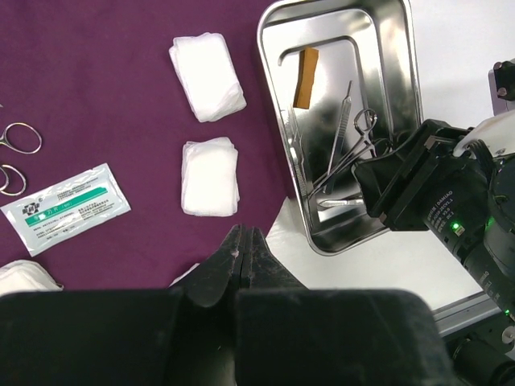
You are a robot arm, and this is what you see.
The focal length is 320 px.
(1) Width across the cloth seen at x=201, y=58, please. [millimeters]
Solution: 49 millimeters
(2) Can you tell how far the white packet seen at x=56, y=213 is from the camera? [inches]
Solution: 10.9 inches
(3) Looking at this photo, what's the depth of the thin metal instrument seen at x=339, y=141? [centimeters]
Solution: 34.5 centimeters
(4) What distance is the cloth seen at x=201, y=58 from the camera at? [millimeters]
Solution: 275 millimeters
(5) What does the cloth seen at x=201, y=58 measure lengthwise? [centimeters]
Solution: 7.2 centimeters
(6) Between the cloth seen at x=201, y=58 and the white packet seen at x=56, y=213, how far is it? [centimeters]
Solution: 18.8 centimeters
